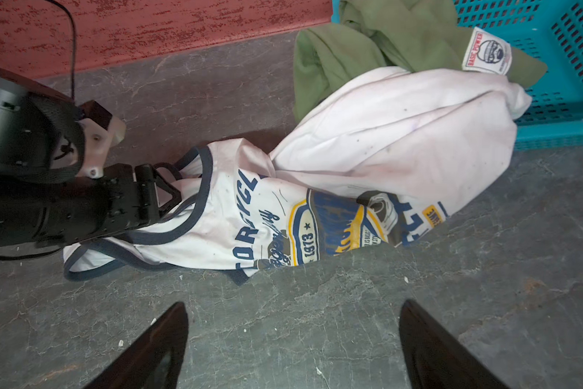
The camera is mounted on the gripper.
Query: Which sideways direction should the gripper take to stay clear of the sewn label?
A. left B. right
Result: A. left
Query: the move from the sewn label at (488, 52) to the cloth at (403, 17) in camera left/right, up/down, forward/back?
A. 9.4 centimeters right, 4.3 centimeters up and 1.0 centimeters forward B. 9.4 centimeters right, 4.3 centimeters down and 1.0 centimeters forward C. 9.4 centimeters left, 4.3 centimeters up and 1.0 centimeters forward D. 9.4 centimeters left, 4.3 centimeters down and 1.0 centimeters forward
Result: C. 9.4 centimeters left, 4.3 centimeters up and 1.0 centimeters forward
